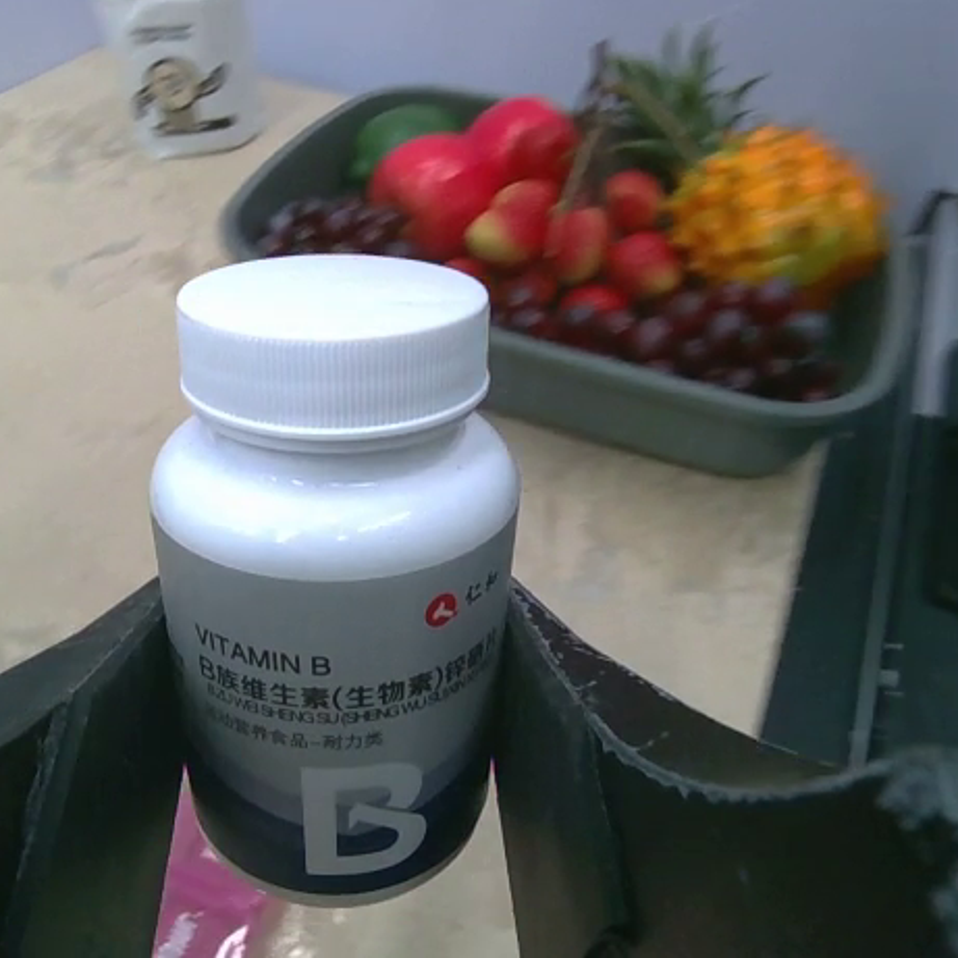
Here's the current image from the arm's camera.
Since the fruit tray at (597, 397) won't move, the vitamin bottle at (335, 489) must go to the right in the image to meet it.
The white cap at (302, 346), compared to the fruit tray at (597, 397), appears on the left side in the image.
versus the fruit tray at (597, 397), the vitamin bottle at (335, 489) in camera depth: closer
toward the white cap at (302, 346), the camera-relative depth direction for the fruit tray at (597, 397): closer
